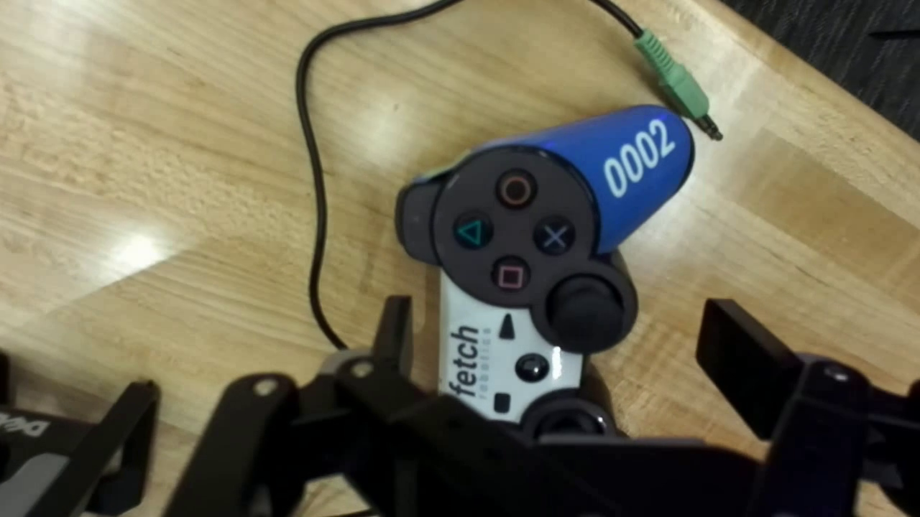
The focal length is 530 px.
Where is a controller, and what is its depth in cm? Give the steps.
Location: (522, 216)
Endpoints: (531, 134), (589, 353)
Size in the image = sqrt((589 - 531)**2 + (353 - 134)**2) = 227 px
True size ~ 6.5 cm
Depth = focal length * true size / size in the image = 530 * 6.5 / 227 = 15.2 cm
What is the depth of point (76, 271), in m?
0.190
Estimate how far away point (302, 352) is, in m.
0.207
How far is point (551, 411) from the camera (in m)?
0.163
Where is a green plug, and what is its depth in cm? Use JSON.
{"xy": [678, 83], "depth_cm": 17.2}
